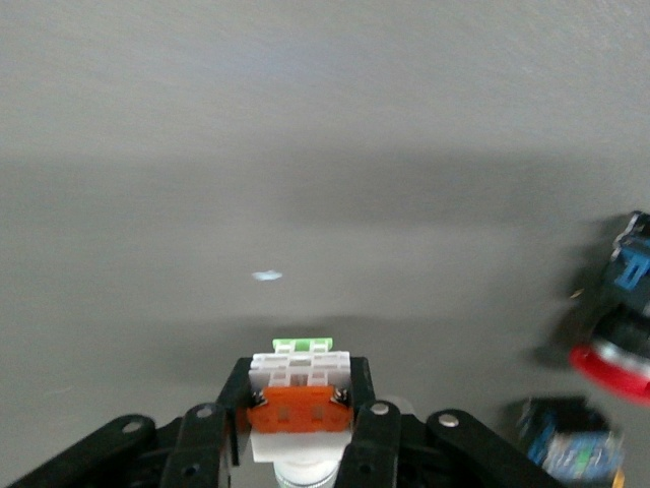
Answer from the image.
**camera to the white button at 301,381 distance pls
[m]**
It's about 0.141 m away.

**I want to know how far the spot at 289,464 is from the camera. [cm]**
It's about 14.4 cm away.

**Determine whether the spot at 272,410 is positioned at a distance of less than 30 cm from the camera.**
Yes.

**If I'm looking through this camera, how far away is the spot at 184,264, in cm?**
About 18.5 cm from the camera.

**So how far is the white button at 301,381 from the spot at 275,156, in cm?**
That's roughly 9.1 cm.

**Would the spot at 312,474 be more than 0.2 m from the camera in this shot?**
No.

